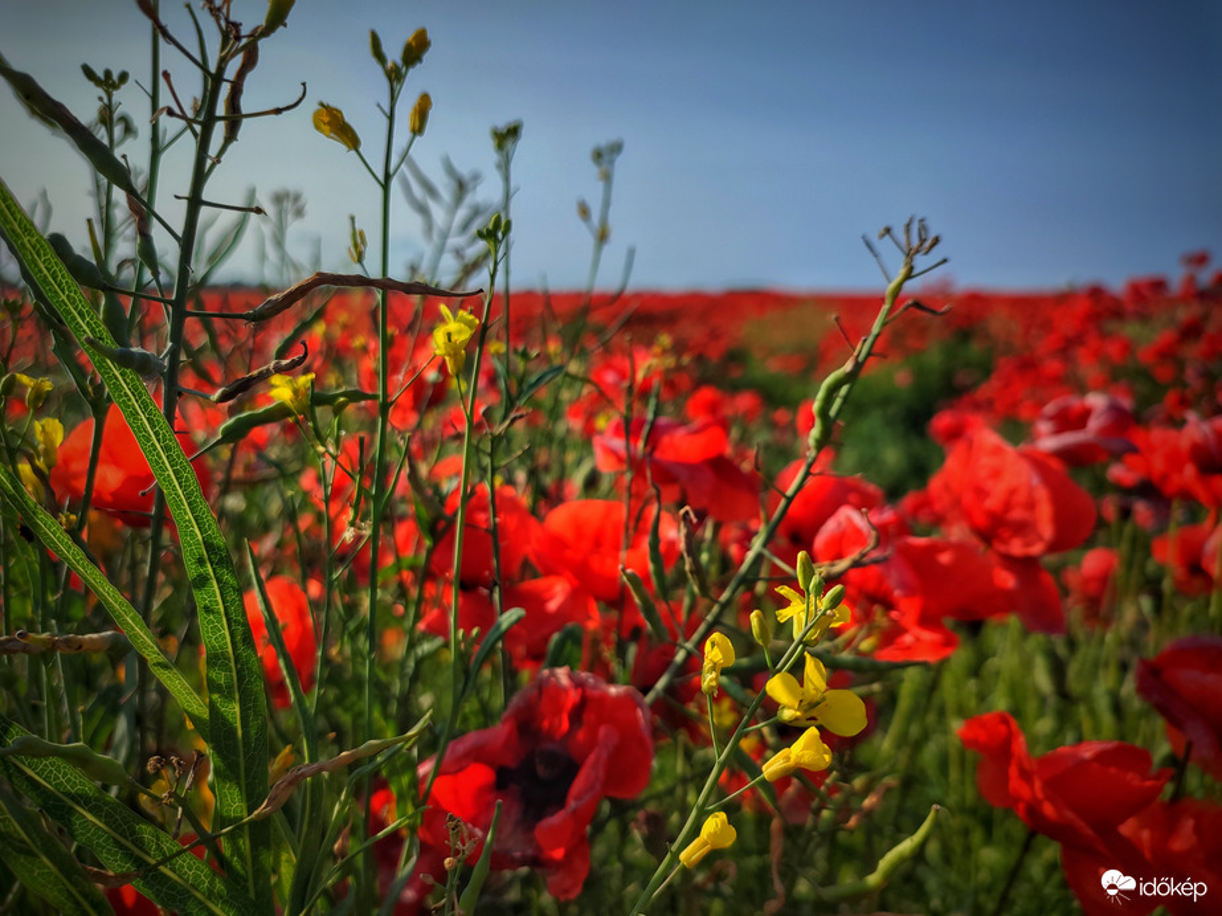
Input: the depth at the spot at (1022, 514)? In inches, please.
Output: 15.1
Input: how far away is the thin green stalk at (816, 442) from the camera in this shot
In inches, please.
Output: 10.3
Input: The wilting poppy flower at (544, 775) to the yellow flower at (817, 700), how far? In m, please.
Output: 0.099
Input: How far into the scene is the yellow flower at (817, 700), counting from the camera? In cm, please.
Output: 21.2
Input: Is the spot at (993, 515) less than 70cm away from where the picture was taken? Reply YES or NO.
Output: YES
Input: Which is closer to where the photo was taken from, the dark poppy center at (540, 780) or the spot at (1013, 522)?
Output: dark poppy center at (540, 780)
